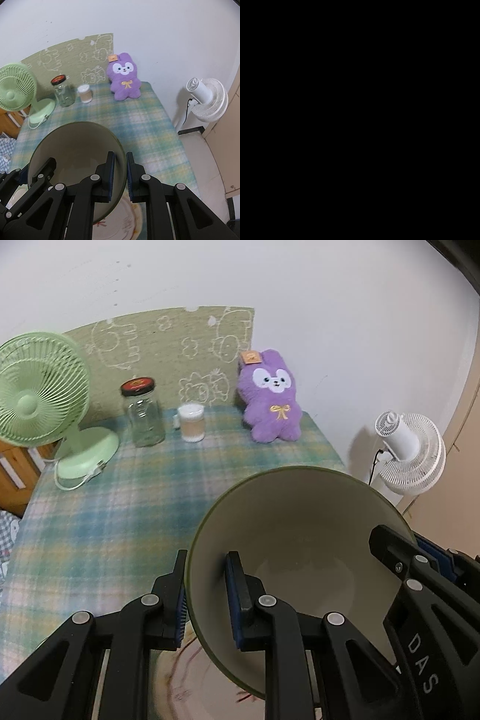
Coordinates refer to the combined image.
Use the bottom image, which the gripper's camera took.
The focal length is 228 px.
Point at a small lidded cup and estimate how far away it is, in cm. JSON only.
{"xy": [191, 423], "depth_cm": 45.0}
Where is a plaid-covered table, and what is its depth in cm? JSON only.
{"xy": [130, 521], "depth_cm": 36.2}
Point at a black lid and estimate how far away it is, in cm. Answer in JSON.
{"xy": [137, 386], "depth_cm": 38.7}
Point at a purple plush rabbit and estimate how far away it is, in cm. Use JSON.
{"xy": [272, 399], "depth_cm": 43.3}
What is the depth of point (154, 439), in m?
0.47
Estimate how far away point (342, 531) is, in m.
0.13
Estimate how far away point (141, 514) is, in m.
0.37
